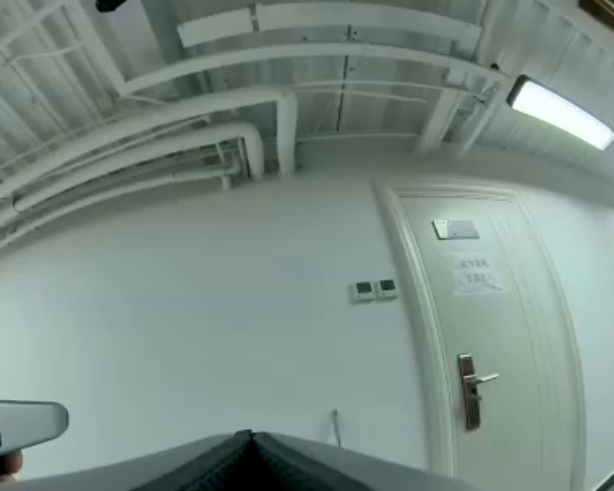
Find the difference in distance from the camera, the surface at (363, 125) versus the surface at (336, 303). (Unit: meters)
=> 0.6
Find the difference in distance from the camera, the surface at (281, 226) versus the surface at (260, 297). (Unit: meters)
=> 0.2
Find the difference in distance from the camera, the surface at (234, 221) versus the surface at (122, 425). (Unit: meters)
=> 0.6
How much distance separates the camera from the surface at (260, 157)? (Unit: meters)
=> 1.3
